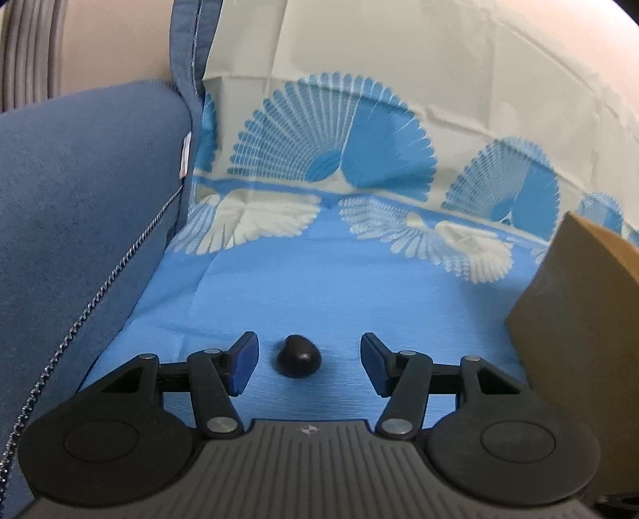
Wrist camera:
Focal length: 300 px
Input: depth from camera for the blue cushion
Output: roughly 14.2 centimetres
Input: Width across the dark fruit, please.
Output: roughly 2.8 centimetres
